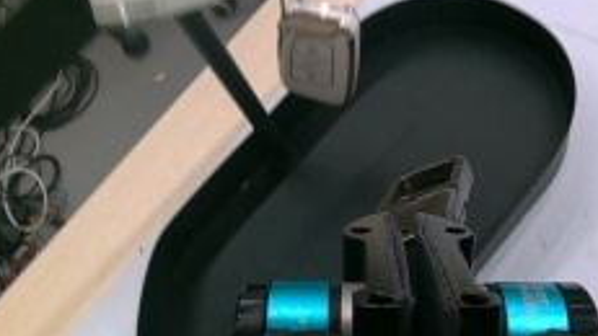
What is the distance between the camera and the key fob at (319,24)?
Approximately 24.8 cm.

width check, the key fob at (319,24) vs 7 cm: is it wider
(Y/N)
N.

